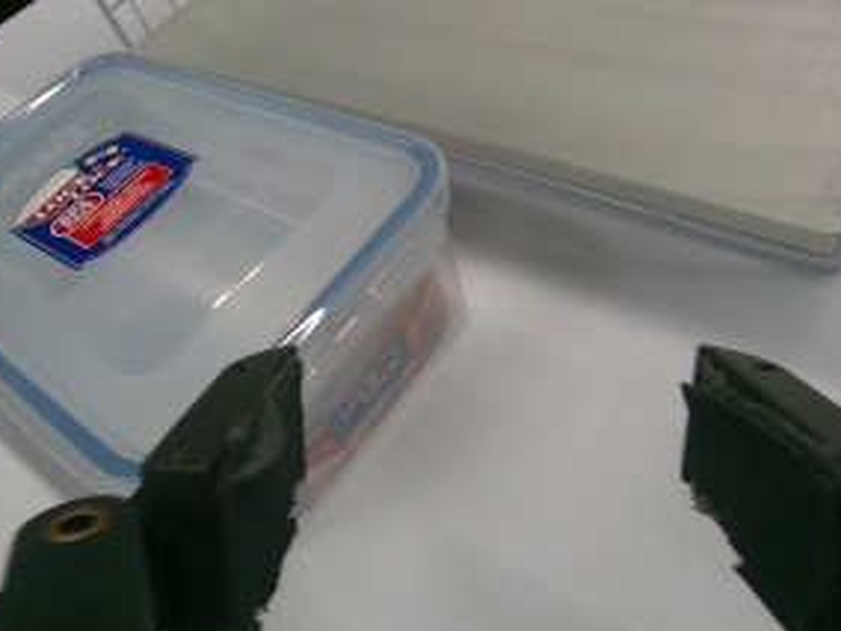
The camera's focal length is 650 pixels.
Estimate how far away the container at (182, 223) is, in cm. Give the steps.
Actual size ≈ 12.7 cm
Opposite edges: (27, 428), (333, 114)
Apparent size = √((333 - 27)² + (428 - 114)²) = 438 px
Distance = focal length × actual size / apparent size = 650 × 12.7 / 438 = 18.8 cm
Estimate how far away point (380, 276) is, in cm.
17.2
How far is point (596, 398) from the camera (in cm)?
20.9
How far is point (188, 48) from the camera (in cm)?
36.3
